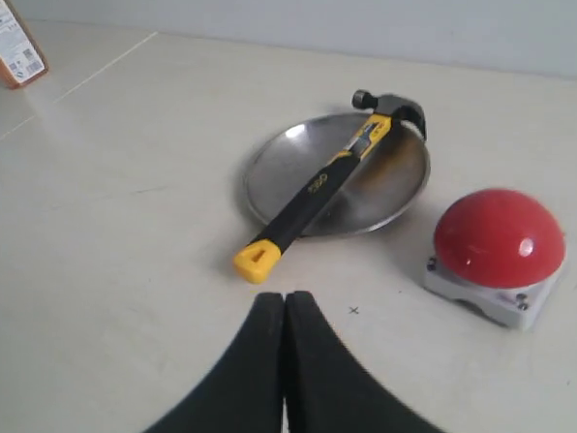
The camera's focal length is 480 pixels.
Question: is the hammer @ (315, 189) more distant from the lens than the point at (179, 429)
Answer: yes

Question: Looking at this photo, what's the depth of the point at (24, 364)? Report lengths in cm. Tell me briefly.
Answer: It's 44.7 centimeters away.

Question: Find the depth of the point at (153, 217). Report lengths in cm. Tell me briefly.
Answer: I'd say 55.7 centimeters.

